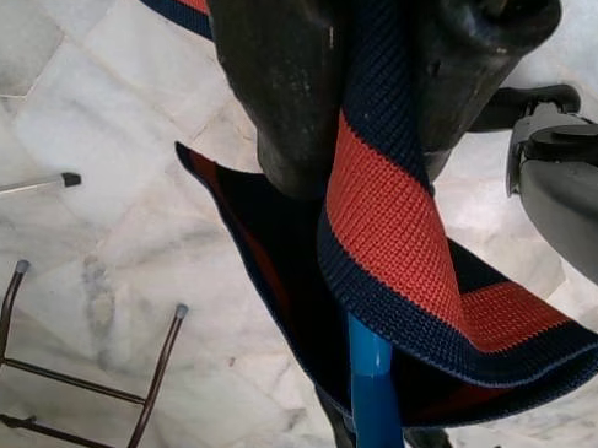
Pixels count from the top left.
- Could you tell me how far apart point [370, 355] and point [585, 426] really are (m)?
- Approximately 1.247 m.
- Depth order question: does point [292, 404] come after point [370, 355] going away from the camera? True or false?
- true
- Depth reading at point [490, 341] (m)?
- Somewhere near 0.073 m.
